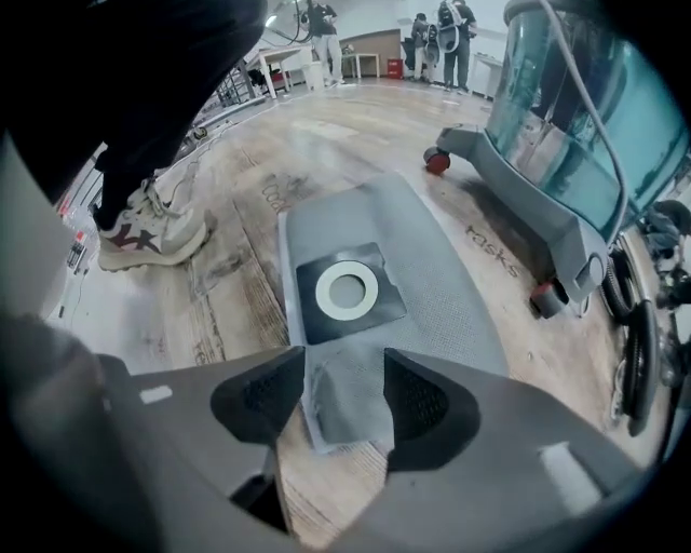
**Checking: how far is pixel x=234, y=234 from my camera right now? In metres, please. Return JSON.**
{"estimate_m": 0.243}

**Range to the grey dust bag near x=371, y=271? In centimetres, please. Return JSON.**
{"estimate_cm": 18.3}

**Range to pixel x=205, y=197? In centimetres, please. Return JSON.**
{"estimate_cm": 32.9}

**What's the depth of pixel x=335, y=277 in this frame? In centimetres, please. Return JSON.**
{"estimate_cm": 18.5}

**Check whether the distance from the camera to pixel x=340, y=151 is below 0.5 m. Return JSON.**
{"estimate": true}

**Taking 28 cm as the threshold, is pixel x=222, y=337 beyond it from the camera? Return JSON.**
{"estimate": false}

